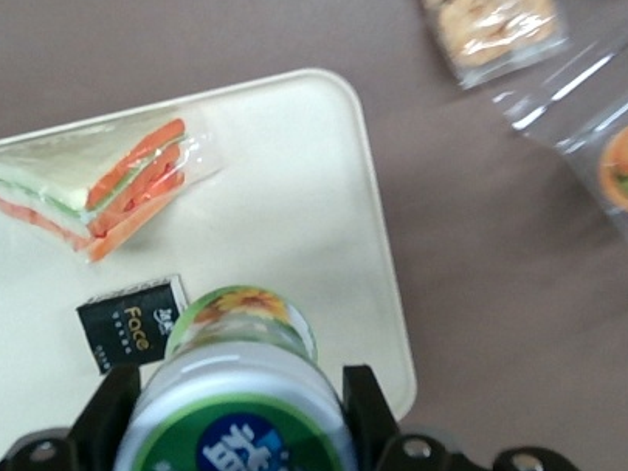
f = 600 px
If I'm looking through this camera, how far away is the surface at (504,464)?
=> approximately 10.4 centimetres
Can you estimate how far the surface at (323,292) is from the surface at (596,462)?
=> approximately 24.5 centimetres
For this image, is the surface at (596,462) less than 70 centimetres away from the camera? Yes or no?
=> yes
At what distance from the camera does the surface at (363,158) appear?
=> approximately 41.3 centimetres
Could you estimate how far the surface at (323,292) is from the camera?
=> approximately 43.9 centimetres
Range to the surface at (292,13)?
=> approximately 39.0 centimetres
